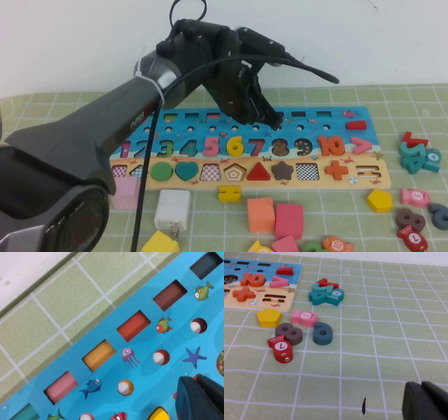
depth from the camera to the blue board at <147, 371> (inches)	6
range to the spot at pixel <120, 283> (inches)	7
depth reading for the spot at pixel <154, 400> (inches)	6
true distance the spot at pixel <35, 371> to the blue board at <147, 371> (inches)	4
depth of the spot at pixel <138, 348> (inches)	6
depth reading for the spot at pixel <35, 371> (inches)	7
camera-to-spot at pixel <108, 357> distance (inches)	7
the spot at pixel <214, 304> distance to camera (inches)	7
